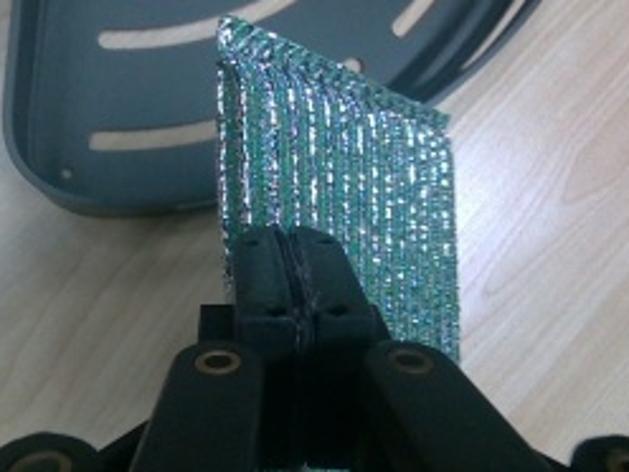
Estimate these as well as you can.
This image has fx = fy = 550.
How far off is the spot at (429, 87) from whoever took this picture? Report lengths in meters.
0.243 meters.
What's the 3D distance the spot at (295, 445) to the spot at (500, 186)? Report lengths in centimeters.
20.4 centimeters.
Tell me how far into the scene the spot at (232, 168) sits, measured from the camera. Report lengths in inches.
4.7 inches.
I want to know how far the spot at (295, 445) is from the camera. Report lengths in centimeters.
8.4 centimeters.
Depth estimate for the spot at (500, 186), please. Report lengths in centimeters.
26.2 centimeters.
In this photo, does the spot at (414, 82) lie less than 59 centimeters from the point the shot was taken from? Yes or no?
Yes.
